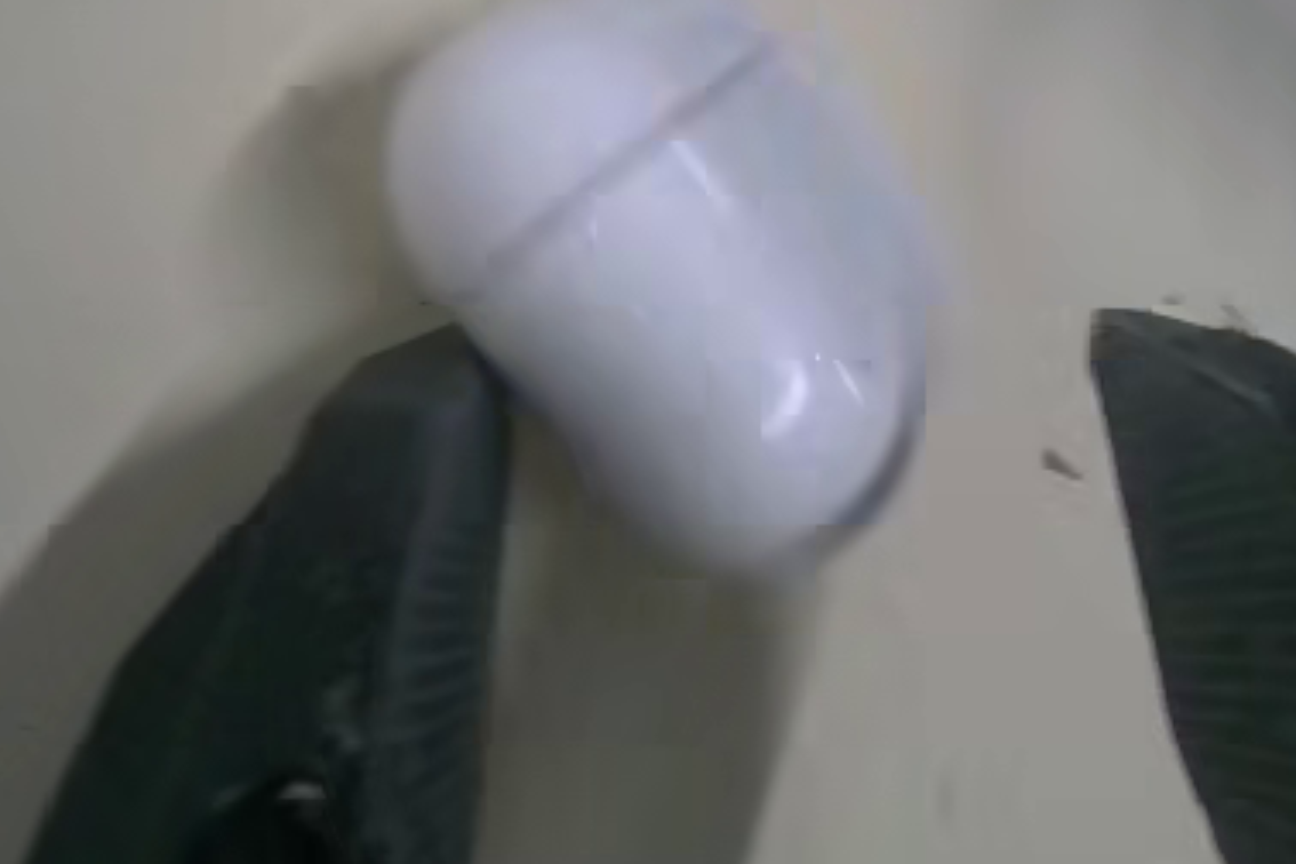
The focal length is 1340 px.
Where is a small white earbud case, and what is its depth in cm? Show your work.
Location: (656, 255)
Opposite edges: (485, 17), (887, 490)
Apparent span = sqrt((887 - 485)**2 + (490 - 17)**2) = 621 px
Actual span ~ 4.4 cm
Distance = focal length * actual span / apparent span = 1340 * 4.4 / 621 = 9.5 cm
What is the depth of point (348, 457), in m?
0.078
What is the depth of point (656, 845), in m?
0.098
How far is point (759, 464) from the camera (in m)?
0.088
